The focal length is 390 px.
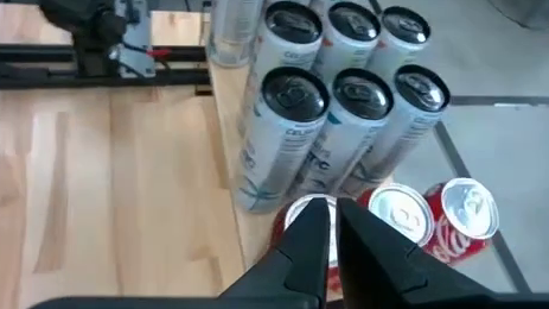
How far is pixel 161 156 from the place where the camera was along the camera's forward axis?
1.900 feet

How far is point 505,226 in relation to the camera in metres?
1.68

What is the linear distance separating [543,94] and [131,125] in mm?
2618

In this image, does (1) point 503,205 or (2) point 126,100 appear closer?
(2) point 126,100

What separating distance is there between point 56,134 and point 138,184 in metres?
0.14

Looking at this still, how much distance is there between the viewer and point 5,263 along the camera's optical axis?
1.510ft

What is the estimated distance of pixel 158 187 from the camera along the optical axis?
552mm

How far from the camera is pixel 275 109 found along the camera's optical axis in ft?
0.91

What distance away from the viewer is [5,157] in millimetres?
529

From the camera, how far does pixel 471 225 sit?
0.969 ft

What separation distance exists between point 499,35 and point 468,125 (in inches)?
42.08

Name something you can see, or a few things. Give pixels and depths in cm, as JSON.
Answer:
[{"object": "red cans", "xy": [465, 208], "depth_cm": 30.1}]

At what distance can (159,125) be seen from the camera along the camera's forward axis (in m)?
0.61

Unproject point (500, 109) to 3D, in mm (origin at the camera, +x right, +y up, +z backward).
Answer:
(1323, 260, -2150)

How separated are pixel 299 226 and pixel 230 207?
0.48m

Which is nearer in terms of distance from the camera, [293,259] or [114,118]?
[293,259]

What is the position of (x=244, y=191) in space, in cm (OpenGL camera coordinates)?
(-2.8, -3.6, -37.6)
